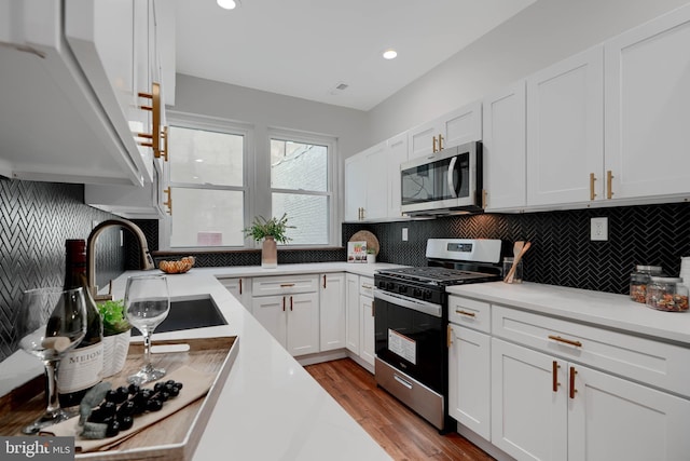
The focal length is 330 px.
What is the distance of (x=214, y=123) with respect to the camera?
3400mm

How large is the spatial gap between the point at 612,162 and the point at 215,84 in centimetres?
330

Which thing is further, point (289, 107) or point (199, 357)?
point (289, 107)

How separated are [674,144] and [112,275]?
3.19 metres

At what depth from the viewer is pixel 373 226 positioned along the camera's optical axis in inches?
158

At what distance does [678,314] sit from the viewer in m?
1.31

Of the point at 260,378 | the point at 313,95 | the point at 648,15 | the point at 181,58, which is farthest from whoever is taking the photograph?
the point at 313,95

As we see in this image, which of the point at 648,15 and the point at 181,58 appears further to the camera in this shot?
the point at 181,58

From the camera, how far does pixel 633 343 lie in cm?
122

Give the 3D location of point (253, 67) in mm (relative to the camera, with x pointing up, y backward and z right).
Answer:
(1506, -3049, -843)

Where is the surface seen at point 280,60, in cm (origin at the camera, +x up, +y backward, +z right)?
(151, -295, -57)

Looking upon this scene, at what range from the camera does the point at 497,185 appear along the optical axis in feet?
6.85

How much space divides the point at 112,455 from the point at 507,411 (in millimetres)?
1794

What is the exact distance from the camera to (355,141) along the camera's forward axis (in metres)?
4.05

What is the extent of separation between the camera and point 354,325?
310 cm

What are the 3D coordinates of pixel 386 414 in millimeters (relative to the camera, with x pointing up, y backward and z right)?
(-1251, -2250, 283)

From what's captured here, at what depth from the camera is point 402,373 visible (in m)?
2.32

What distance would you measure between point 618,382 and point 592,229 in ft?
3.08

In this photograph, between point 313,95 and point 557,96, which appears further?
point 313,95

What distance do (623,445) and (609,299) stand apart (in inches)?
25.9

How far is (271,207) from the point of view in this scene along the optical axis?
363 centimetres

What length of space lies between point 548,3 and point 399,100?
5.20 ft

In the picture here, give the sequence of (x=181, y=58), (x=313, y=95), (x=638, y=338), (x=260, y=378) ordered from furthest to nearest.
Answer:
(x=313, y=95)
(x=181, y=58)
(x=638, y=338)
(x=260, y=378)
